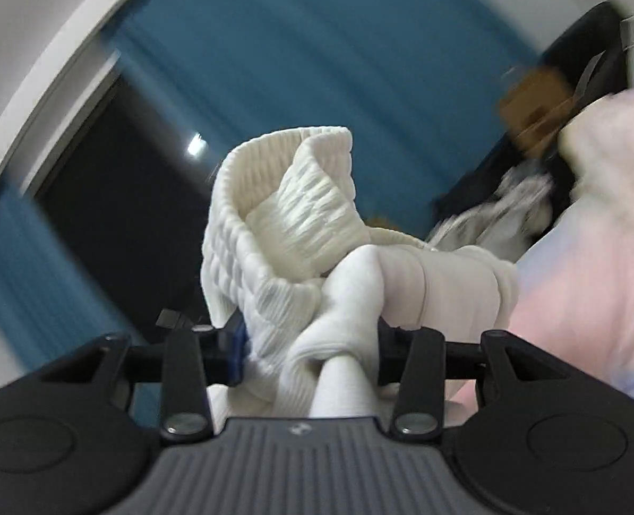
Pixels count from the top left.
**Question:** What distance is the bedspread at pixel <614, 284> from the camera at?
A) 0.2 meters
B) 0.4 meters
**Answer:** B

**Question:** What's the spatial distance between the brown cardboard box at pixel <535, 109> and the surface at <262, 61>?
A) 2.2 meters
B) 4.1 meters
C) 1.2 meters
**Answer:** C

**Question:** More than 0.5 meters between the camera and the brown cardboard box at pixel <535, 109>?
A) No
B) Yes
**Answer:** B

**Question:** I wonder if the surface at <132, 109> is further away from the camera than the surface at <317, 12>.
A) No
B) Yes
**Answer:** B

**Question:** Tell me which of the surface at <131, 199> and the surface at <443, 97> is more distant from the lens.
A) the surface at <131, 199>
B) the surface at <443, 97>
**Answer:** A

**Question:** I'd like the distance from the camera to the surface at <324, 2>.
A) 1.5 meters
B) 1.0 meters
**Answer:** A

